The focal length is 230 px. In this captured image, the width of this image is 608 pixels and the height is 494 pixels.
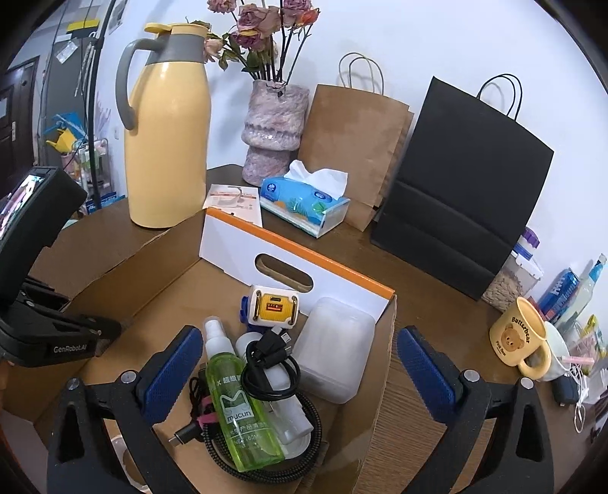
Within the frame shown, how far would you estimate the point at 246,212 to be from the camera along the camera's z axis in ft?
1.164

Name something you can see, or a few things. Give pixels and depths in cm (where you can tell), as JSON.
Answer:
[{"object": "yellow bear mug", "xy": [520, 338]}, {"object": "green spray bottle", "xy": [235, 403], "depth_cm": 12.3}, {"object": "yellow thermos jug", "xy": [170, 144], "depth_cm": 24.7}, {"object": "white-and-yellow charger", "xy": [271, 306], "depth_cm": 18.3}, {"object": "braided cable", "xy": [313, 450]}, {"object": "tissue pack", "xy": [304, 205], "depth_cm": 36.8}]

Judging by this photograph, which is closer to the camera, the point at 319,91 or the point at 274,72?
the point at 274,72

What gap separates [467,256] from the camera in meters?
0.333

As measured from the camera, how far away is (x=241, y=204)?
372mm

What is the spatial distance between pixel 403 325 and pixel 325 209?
0.206m

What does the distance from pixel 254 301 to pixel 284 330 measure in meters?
0.035

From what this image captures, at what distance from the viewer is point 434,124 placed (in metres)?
0.278

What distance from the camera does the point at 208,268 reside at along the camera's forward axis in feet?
0.885

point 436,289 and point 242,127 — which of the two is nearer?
point 436,289

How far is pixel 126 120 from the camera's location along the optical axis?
19.0 centimetres

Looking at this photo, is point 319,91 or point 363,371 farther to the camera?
point 319,91

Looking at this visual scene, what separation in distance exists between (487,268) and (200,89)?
1.763ft

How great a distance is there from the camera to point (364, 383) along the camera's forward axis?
0.516ft

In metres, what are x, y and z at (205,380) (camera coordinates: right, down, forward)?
(-0.075, 0.096, 0.155)

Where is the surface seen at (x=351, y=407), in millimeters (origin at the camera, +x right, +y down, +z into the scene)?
(40, 115, 151)

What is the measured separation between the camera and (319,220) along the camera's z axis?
36.0cm

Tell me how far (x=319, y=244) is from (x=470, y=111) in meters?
0.341
